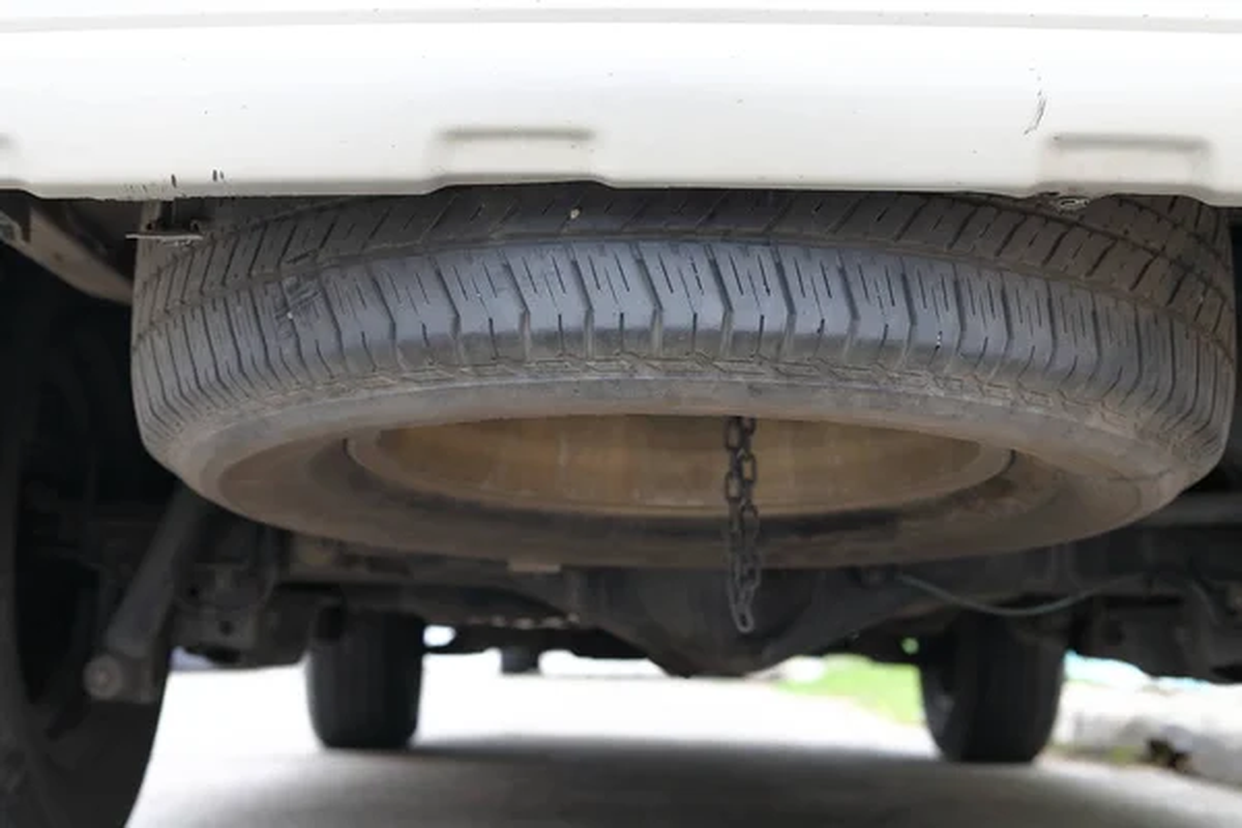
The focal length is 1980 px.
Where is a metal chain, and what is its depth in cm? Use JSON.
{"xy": [742, 522], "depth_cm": 131.0}
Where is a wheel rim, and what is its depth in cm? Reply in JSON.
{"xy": [671, 466], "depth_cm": 148.1}
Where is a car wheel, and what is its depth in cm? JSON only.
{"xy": [673, 342], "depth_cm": 103.8}
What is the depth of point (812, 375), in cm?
105.8
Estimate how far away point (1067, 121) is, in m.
0.98
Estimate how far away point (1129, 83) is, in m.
0.98
